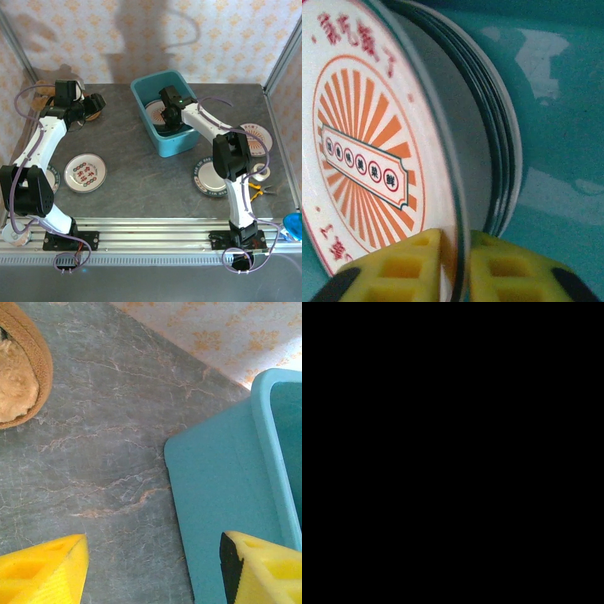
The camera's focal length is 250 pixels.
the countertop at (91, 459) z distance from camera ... 31.0 centimetres
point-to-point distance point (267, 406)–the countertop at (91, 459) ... 20.5 centimetres
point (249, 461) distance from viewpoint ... 24.3 centimetres
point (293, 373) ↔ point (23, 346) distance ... 26.5 centimetres
